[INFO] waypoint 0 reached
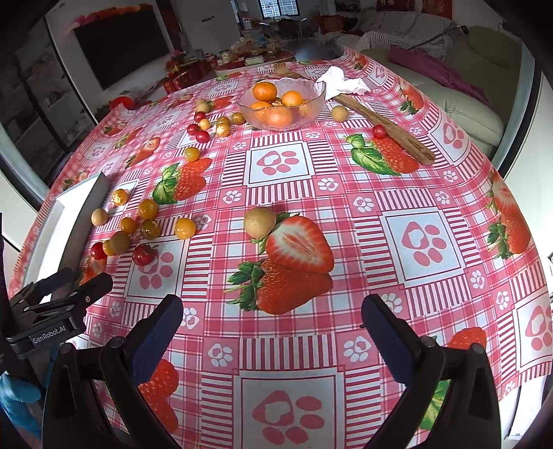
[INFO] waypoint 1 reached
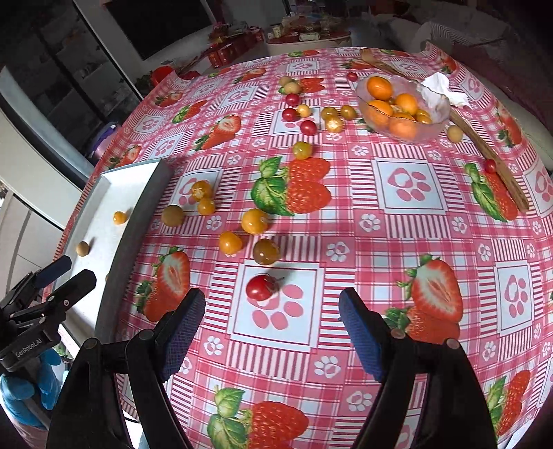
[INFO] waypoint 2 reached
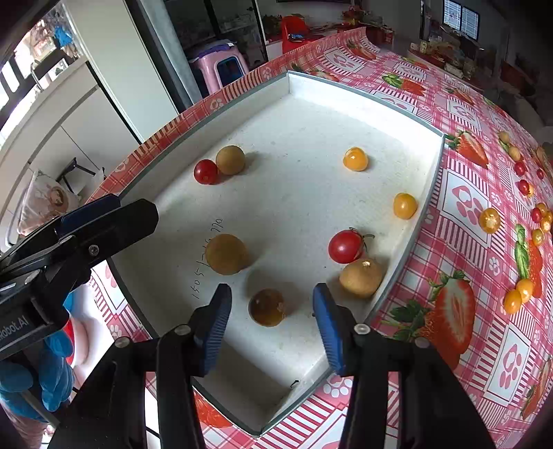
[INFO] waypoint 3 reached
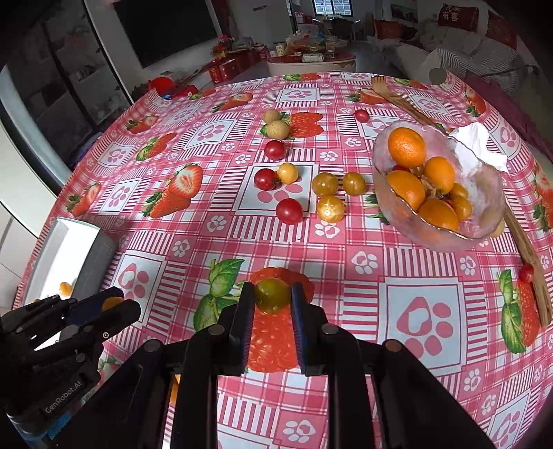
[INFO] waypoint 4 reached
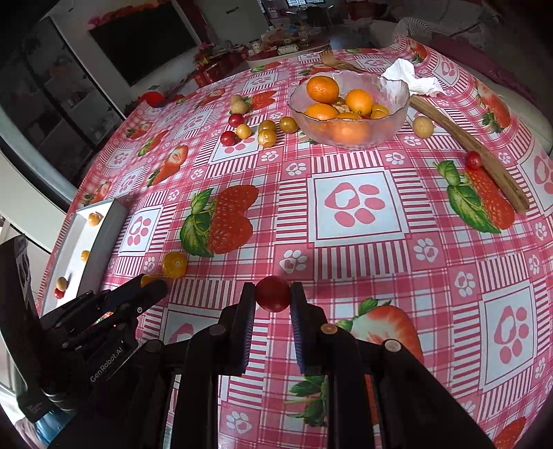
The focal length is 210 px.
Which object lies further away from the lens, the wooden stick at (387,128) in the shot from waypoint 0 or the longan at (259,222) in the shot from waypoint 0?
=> the wooden stick
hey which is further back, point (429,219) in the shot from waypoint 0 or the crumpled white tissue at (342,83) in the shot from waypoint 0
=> the crumpled white tissue at (342,83) in the shot from waypoint 0
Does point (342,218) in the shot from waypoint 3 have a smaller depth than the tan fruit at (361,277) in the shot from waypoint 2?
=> no
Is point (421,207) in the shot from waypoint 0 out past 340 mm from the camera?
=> no
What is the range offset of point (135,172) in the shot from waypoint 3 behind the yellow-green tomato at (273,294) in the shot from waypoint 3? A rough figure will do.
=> 178 mm
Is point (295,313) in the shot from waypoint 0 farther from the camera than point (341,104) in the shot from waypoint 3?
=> no
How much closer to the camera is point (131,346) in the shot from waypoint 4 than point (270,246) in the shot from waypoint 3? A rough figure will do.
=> 67 mm
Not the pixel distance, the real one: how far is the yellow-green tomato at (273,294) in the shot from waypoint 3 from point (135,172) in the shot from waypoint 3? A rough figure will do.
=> 321 mm
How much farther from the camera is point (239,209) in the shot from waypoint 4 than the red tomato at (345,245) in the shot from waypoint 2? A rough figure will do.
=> 70 mm
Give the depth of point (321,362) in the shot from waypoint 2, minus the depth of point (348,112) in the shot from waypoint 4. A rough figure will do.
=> -57 mm
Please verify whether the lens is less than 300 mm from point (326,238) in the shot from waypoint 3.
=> yes
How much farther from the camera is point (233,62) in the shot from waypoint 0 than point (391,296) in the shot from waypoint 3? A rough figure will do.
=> 1212 mm
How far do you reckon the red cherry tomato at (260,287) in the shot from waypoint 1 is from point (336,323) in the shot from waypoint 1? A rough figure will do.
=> 65 mm
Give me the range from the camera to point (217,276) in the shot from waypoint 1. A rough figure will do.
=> 194 mm
